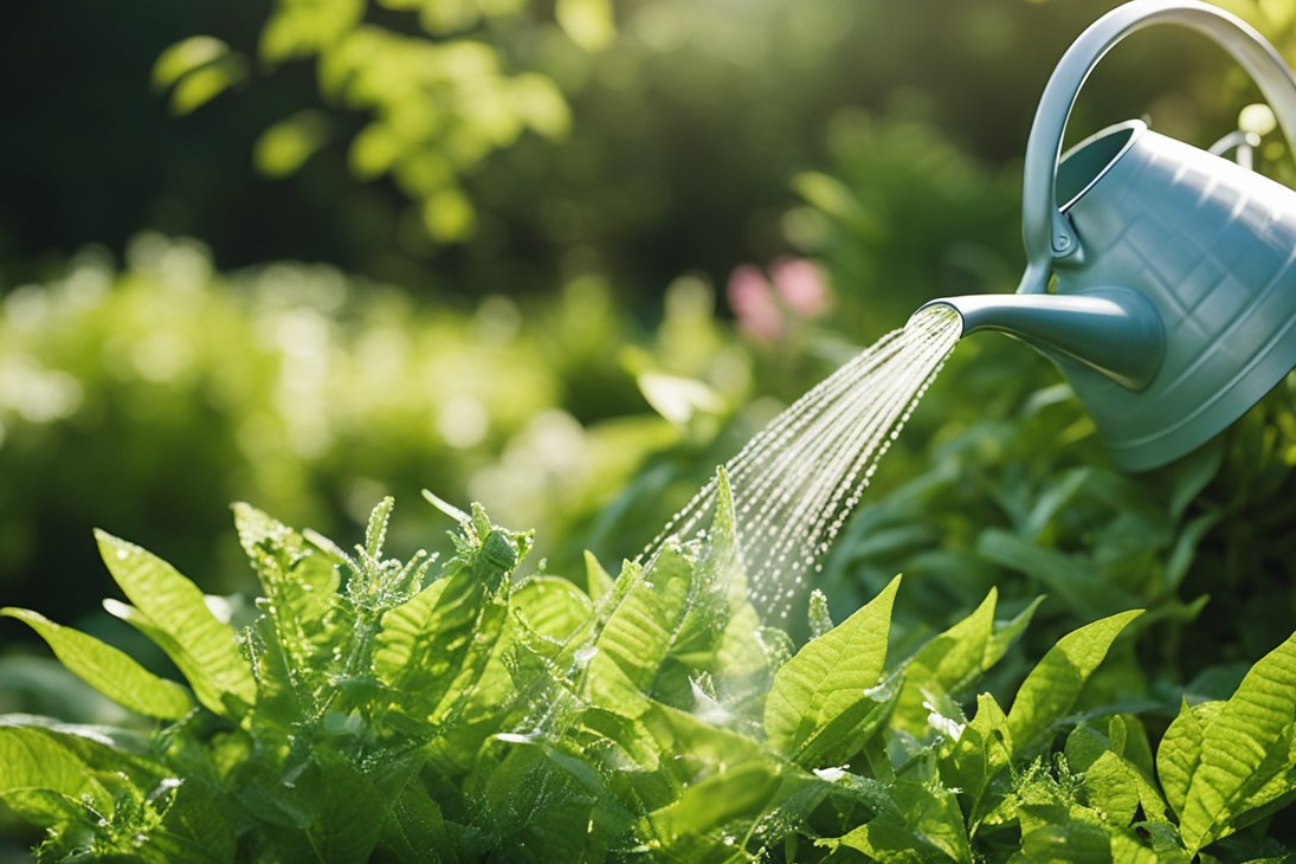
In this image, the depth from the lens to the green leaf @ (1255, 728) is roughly one hundred twenty centimetres.
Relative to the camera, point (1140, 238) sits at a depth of one hundred thirty-six centimetres.
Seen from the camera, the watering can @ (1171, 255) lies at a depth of one hundred thirty-five centimetres.
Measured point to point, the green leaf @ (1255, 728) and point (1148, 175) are thirty-nine centimetres apart.
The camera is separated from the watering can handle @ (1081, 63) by one hundred thirty-three centimetres.
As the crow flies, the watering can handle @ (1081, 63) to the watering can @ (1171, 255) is fourteen centimetres.
